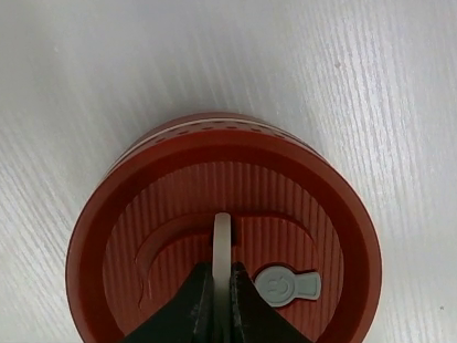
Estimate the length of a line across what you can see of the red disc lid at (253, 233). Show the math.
True size ≈ 10.4 cm
Opposite edges: (76, 224), (377, 240)
Size in the image = √((377 − 76)² + (240 − 224)²) = 301 px
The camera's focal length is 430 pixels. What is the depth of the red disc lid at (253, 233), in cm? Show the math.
Depth = focal length × true size ÷ size in the image = 430 × 10.4 ÷ 301 = 14.9 cm
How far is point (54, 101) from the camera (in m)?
0.19
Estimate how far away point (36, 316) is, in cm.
22.9
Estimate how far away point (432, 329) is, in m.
0.25
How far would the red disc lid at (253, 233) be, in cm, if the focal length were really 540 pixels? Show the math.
Depth = focal length × true size ÷ size in the image = 540 × 10.4 ÷ 301 = 18.7 cm
